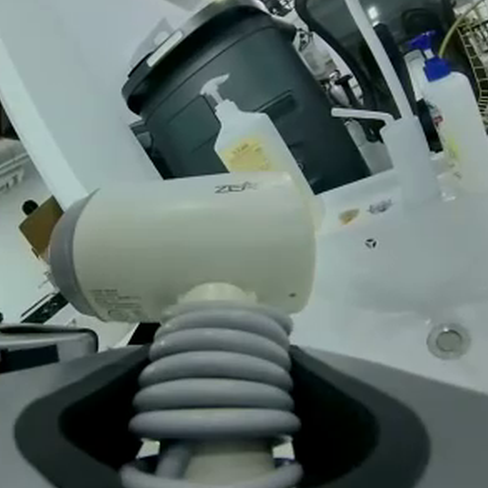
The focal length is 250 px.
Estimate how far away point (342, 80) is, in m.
1.000
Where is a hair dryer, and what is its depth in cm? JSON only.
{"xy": [190, 250], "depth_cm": 10.5}
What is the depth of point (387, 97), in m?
0.786
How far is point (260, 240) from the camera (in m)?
0.104
